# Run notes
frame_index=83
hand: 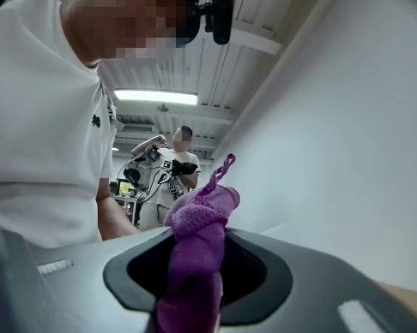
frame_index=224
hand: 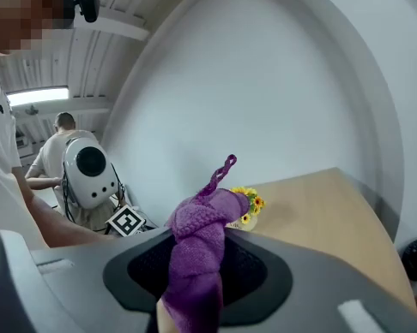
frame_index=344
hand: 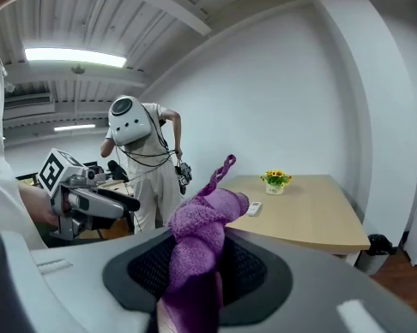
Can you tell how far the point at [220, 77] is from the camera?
Around 1.46 m.
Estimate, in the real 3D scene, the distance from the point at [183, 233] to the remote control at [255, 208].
Around 0.68 m.
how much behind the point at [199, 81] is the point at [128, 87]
Around 0.83 m.
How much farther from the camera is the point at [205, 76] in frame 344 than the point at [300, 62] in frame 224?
1.02 m.
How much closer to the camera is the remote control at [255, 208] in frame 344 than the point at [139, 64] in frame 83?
0.96 m.
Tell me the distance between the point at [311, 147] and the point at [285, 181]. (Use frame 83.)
Around 0.43 m.
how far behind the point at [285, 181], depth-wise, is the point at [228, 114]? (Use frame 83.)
Around 1.34 m.
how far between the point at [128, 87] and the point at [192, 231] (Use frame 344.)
Around 3.60 m.
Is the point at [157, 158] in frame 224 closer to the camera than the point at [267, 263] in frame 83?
Nope.
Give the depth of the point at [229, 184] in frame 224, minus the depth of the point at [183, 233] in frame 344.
1.03 m.
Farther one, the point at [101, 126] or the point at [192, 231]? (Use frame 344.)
The point at [101, 126].
